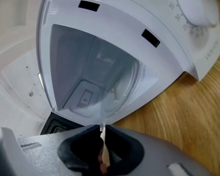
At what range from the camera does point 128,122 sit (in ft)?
0.633

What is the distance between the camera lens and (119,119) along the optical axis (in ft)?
0.685

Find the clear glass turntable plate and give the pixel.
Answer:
[117, 93]

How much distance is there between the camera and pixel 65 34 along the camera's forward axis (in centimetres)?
9.2

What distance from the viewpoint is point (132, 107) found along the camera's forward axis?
0.531 feet

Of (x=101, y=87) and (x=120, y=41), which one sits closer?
(x=120, y=41)

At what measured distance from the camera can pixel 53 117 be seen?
21.2cm

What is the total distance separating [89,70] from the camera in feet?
1.324

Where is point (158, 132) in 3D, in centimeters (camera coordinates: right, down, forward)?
(9.8, 8.4, 10.2)

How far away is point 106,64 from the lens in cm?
37.6

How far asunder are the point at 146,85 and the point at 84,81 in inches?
15.84

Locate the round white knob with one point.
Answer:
(195, 1)

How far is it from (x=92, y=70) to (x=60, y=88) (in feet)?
0.816

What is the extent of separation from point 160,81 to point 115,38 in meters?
0.100

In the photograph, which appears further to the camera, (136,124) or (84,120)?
(84,120)

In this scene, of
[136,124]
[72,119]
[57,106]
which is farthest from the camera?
[72,119]

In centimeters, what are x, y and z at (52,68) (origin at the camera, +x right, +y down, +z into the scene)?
(-12.1, -4.4, 11.1)

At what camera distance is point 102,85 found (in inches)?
19.14

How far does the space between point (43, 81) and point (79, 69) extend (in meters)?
0.249
